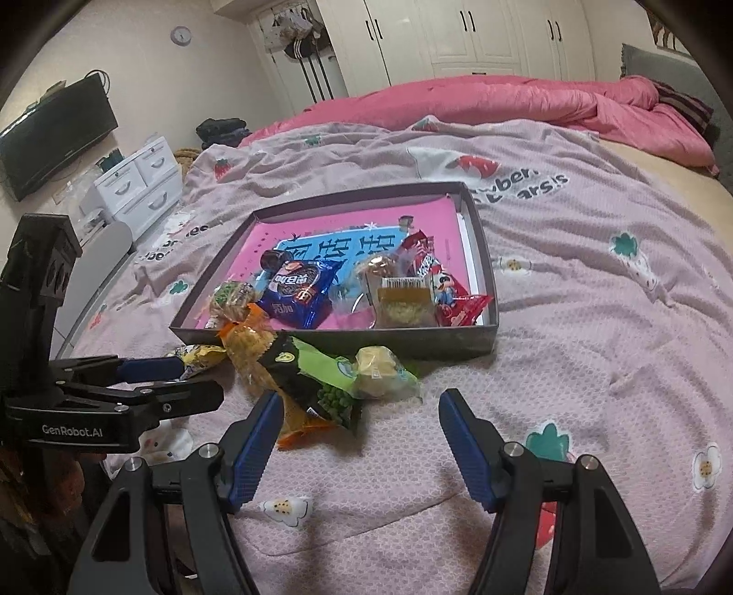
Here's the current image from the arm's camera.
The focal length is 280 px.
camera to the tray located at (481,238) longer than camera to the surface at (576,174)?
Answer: No
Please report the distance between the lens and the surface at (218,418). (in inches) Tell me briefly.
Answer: From the viewpoint of this photo, the surface at (218,418) is 7.9 in away.
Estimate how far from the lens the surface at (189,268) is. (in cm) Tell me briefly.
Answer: The z-distance from the camera to the surface at (189,268) is 37.2 cm.
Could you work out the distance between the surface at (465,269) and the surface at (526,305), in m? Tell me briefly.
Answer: The surface at (465,269) and the surface at (526,305) are 0.065 m apart.
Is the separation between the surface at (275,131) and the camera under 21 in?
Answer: No
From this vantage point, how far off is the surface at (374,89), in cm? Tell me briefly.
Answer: The depth of the surface at (374,89) is 187.1 cm.
